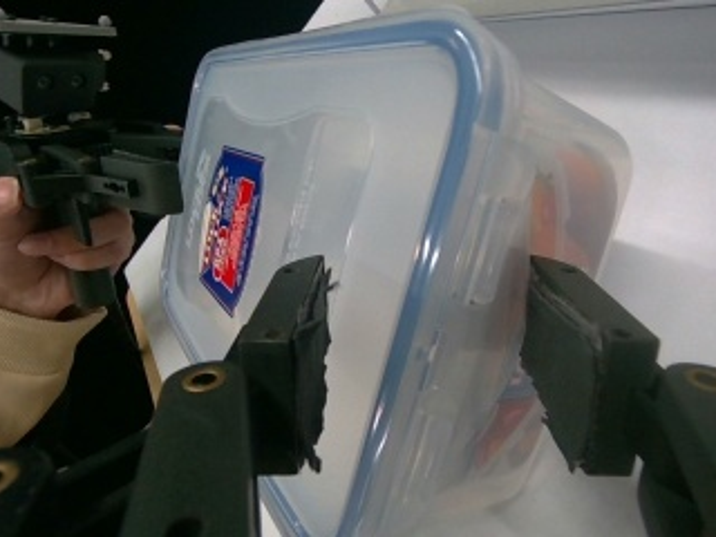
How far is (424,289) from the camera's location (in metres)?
0.084

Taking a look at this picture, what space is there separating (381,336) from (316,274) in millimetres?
23

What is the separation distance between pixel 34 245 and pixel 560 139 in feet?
0.919

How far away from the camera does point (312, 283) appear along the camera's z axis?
0.087 m

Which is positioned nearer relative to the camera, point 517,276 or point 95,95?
point 517,276

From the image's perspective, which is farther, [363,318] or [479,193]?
[363,318]

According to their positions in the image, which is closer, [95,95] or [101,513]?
[101,513]

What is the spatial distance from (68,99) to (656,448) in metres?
0.311

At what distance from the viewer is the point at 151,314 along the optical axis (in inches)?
15.74

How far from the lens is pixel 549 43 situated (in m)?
0.230

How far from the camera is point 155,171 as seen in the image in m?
0.214

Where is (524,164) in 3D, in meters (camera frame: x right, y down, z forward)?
(0.031, -0.020, 0.090)

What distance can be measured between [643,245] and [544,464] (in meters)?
0.077

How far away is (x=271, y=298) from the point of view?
0.271 ft

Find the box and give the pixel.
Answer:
(359,144)

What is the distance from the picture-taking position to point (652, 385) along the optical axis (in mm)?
68

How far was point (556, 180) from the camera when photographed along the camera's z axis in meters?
0.102

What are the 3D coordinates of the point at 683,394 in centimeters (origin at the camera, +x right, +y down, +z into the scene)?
(4.3, 1.7, 6.1)
